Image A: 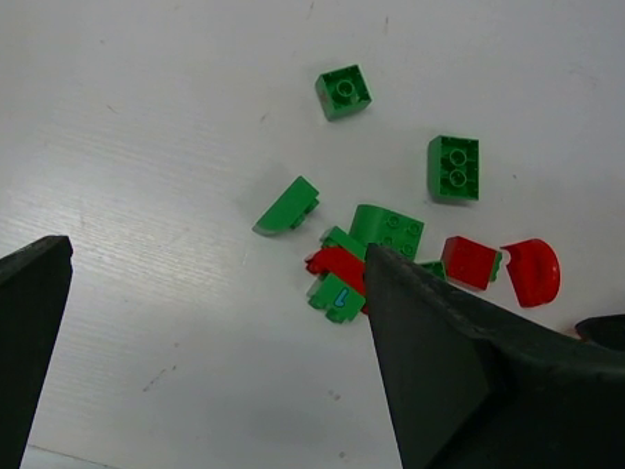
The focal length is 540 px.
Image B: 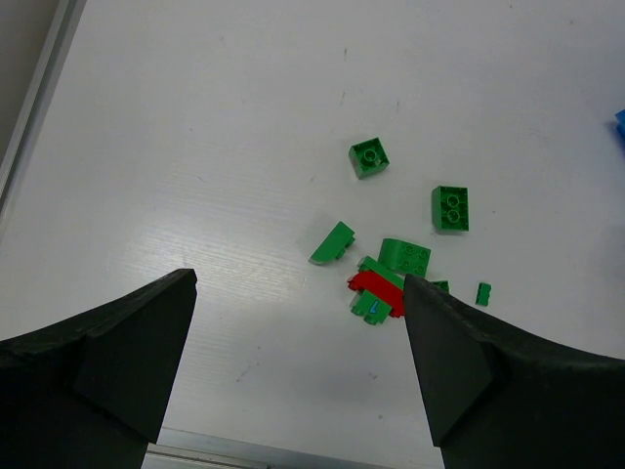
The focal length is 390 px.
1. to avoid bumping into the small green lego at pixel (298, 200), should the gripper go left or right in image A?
Left
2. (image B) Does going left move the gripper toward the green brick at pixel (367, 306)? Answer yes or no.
No
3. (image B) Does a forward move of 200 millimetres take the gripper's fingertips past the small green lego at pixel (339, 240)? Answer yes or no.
Yes
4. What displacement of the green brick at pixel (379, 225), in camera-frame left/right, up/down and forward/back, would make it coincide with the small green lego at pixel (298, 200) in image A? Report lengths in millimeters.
59 millimetres left, then 18 millimetres up, then 13 millimetres back
